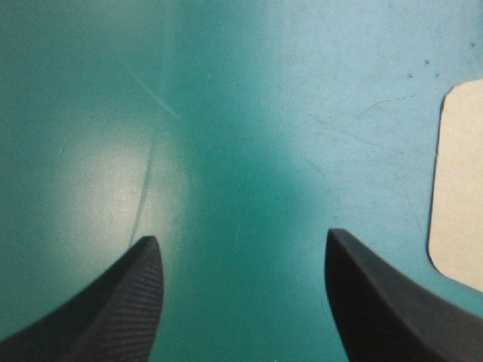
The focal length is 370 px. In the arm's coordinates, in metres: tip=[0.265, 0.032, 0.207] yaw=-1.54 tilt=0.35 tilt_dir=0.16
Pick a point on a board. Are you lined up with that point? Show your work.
Board: at (460, 188)
Going straight down, the gripper lands at: (250, 204)
Gap right in the image ≈ 0.135 m
Gap up in the image ≈ 0.009 m
Image right, in the arm's axes = (cos(yaw), sin(yaw)) = (cos(-1.54), sin(-1.54)) = (0.031, -1.000)
Image up, in the arm's axes = (-sin(yaw), cos(yaw)) = (1.000, 0.031)
Move = gap right · image right + gap up · image up = 0.135 · (0.031, -1.000) + 0.009 · (1.000, 0.031) = (0.013, -0.135) m
Goal = tip + move = (0.265, 0.032) + (0.013, -0.135) = (0.278, -0.103) m
Length of the move = √(0.013² + (-0.135)²) = 0.136 m
Lined up (within 0.02 m)? 0.136 ≥ 0.02, so no
